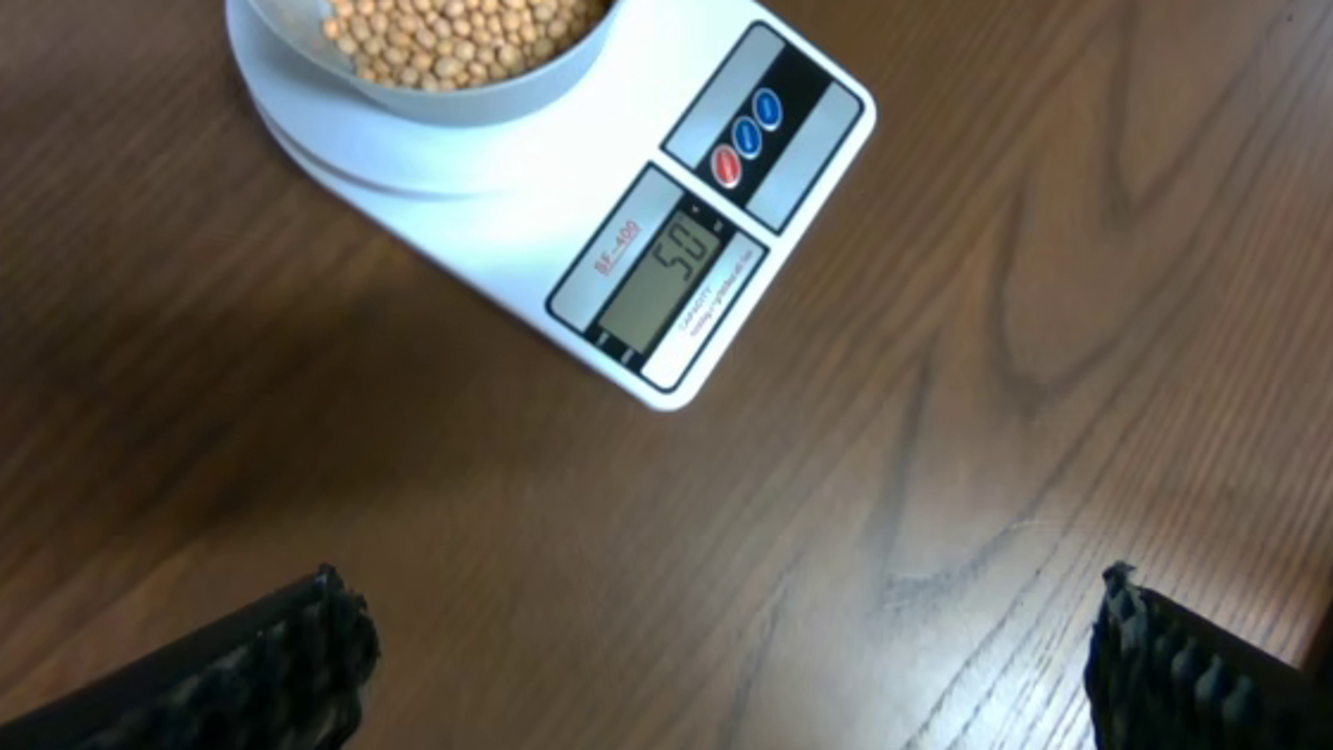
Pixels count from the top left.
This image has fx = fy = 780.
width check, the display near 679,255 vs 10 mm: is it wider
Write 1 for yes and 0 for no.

1

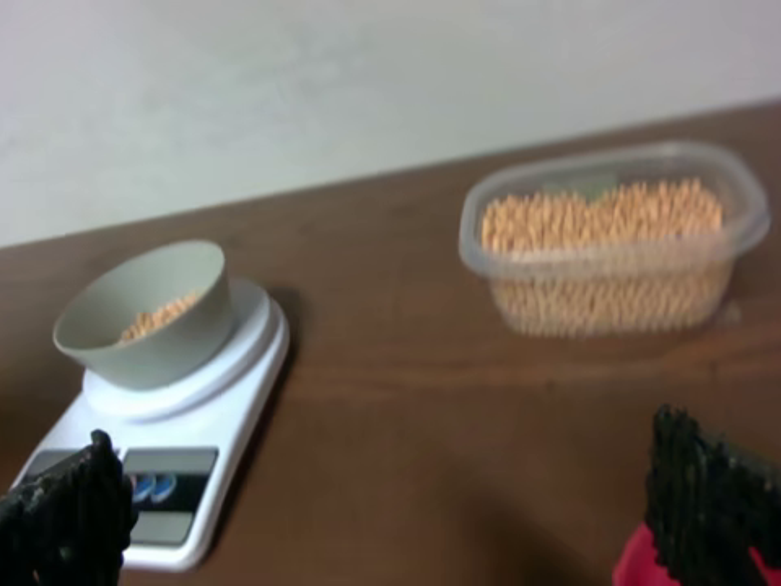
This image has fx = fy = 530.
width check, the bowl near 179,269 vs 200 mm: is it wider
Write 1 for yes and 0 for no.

0

